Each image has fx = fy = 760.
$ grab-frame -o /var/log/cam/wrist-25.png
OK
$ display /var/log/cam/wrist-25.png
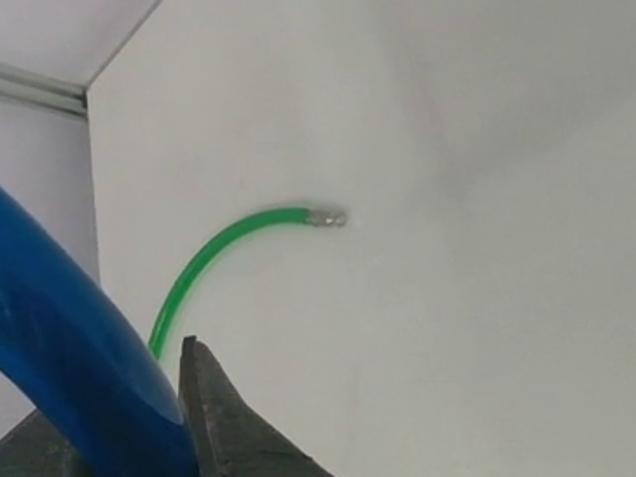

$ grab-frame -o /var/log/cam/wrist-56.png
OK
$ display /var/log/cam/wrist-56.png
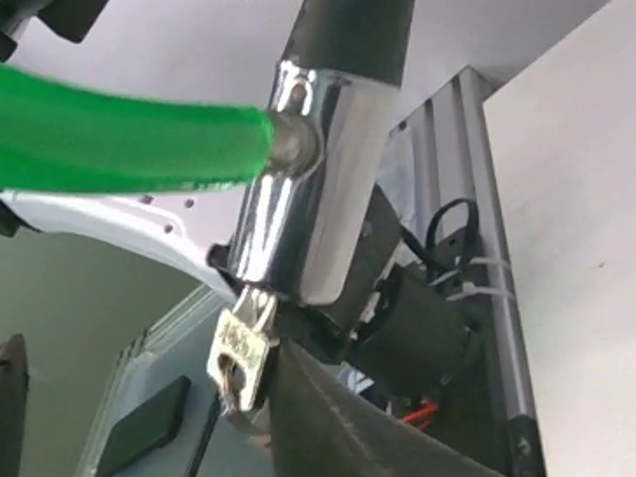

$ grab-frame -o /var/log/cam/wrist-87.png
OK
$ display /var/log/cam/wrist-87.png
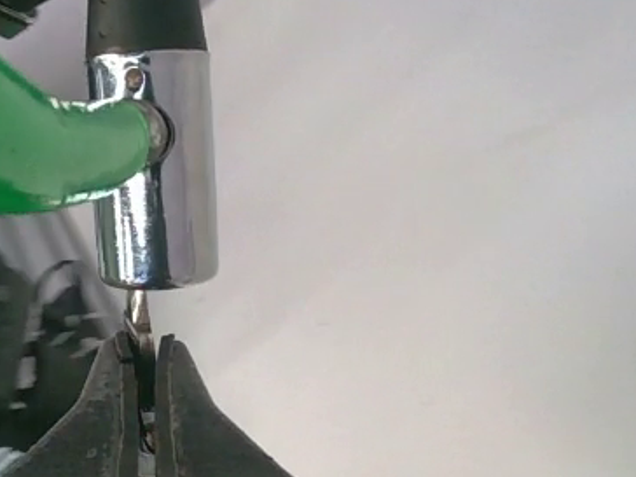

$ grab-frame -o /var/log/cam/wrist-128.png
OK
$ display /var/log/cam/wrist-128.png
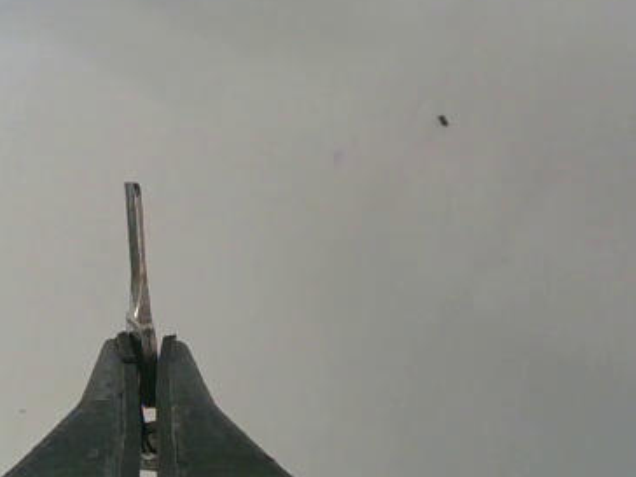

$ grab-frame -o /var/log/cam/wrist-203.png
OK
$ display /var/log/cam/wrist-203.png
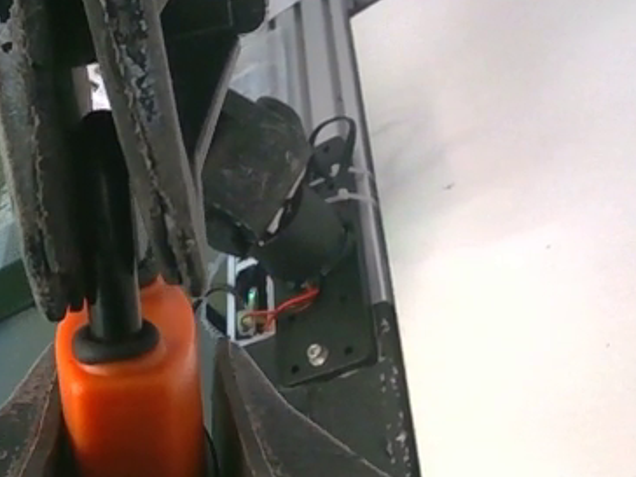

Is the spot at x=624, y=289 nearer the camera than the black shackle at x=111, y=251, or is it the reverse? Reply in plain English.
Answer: That's the black shackle at x=111, y=251.
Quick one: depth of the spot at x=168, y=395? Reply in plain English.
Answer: I'd say 9.3 cm.
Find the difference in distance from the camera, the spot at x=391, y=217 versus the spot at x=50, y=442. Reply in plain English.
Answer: About 45.3 cm further away.
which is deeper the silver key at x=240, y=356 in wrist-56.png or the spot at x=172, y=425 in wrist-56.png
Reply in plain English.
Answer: The spot at x=172, y=425 in wrist-56.png is more distant.
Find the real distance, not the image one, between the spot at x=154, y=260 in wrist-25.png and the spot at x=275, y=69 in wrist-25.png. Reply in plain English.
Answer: Looks like 21.3 cm.
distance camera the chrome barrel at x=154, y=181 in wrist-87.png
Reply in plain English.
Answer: Its depth is about 11.7 cm.
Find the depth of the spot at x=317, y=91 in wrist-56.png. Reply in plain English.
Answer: The camera is 12.6 cm from the spot at x=317, y=91 in wrist-56.png.
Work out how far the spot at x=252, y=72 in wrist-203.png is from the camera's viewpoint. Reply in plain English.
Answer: I'd estimate 73.6 cm.
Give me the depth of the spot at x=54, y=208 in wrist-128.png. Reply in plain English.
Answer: 35.0 cm from the camera.
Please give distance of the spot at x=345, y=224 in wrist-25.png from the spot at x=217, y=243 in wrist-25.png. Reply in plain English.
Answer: Estimated: 14.1 cm.
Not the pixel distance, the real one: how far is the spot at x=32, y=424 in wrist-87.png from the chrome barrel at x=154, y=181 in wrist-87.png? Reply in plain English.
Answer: Best guess: 29.1 cm.
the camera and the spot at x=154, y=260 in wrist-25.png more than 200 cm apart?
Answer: no
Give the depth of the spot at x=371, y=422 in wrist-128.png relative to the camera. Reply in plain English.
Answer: 29.8 cm.
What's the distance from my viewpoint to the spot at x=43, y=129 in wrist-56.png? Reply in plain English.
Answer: 7.3 cm or so.
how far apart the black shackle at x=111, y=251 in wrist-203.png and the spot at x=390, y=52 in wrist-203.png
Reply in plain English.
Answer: approx 57.4 cm
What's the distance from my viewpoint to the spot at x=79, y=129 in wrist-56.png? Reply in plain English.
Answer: 7.8 cm.
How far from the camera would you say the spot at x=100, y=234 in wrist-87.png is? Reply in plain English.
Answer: 12.1 cm or so.
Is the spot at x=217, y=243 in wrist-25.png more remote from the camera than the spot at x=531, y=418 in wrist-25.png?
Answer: yes
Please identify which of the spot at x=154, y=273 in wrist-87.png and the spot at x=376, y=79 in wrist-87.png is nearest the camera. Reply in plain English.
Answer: The spot at x=154, y=273 in wrist-87.png is closer.
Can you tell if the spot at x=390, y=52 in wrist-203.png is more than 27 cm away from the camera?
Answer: yes
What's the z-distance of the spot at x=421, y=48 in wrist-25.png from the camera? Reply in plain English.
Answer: It's roughly 49.8 cm from the lens.
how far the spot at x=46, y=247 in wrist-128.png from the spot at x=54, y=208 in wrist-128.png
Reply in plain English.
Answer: Around 2.1 cm.
